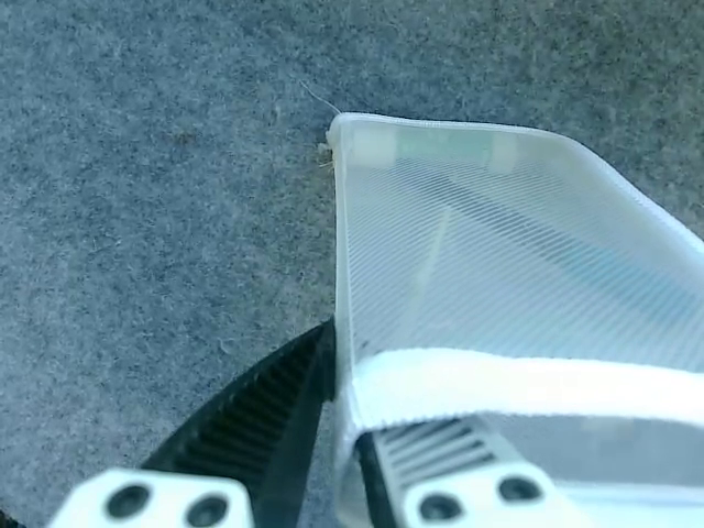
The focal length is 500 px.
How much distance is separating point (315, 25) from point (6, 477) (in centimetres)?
29.9

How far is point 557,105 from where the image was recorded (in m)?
0.27

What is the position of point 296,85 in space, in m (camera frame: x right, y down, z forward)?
(-0.031, -0.099, 0.269)

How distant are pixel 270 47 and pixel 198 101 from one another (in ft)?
0.16

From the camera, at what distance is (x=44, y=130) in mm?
266

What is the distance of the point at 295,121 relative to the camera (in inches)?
10.62

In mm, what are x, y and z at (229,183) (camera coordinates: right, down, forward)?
(-67, -46, 270)

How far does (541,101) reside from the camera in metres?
0.27

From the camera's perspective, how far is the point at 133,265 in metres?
0.27

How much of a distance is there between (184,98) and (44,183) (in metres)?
0.09

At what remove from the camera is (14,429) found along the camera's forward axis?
0.886ft

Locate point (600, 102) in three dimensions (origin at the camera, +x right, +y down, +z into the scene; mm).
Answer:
(136, -91, 275)

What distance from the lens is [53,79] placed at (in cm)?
26.6

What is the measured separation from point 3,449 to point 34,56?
21.3 cm

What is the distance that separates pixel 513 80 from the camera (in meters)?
0.27

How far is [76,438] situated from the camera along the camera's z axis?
27.1 centimetres

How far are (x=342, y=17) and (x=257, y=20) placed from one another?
0.05m

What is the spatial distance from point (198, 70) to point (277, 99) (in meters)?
0.04
